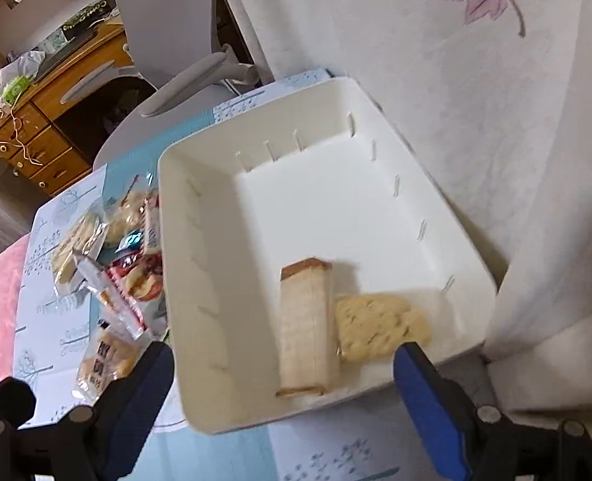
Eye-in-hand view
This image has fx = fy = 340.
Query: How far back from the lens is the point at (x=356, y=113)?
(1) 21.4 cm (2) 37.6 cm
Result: 2
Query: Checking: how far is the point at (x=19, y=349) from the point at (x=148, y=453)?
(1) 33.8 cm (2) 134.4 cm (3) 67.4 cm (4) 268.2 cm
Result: 1
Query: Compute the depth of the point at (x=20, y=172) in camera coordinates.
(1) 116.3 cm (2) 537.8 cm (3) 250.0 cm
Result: 1
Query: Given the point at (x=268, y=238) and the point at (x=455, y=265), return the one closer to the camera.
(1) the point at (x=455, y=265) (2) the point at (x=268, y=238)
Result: 1
